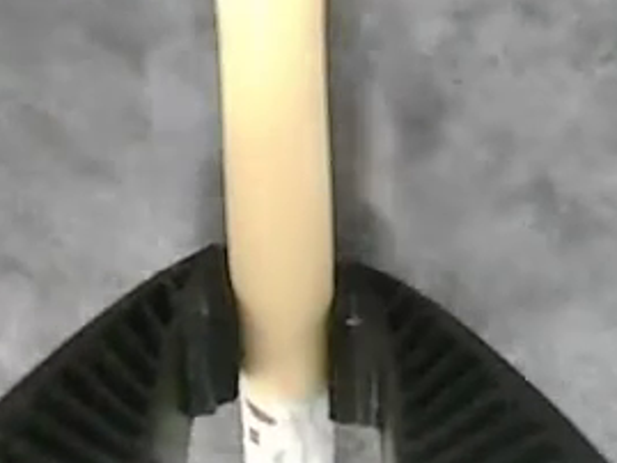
Guess how far the surface at [290, 166] is from the lens. Use inches. Leave out the unit.
4.3
What is the depth value of the surface at [368, 145] in inches? Leave out the unit.
4.4
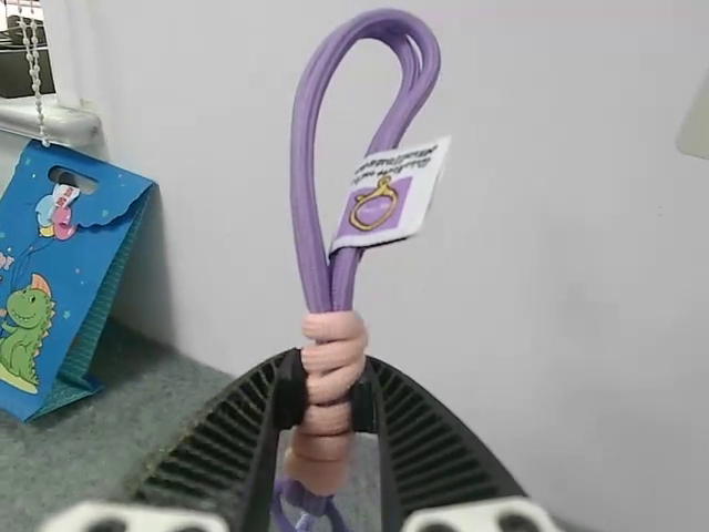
Guess how far the purple loop strap near [352, 133] is from the lens. Use inches. Leave out the unit.
16.4
What is the depth value of the blue gift bag near [55, 277] in inches? Leave out the unit.
20.9
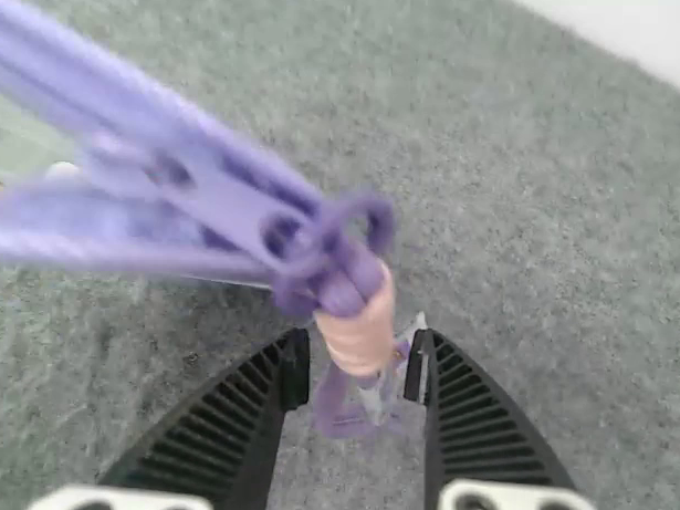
Guess how far the purple zipper slider near [316, 247] is from the lens. Use inches. Leave out the unit.
3.9
What is the depth value of the surface at [376, 444] in inches? Leave out the unit.
9.5
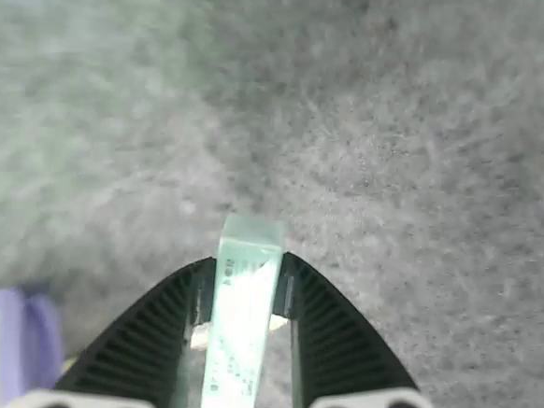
Guess how far the pale green flat strip near [241, 324] is from the lens. Use inches. Leave out the unit.
4.7
What is the depth value of the surface at [208, 59] in inches? Leave out the unit.
5.9
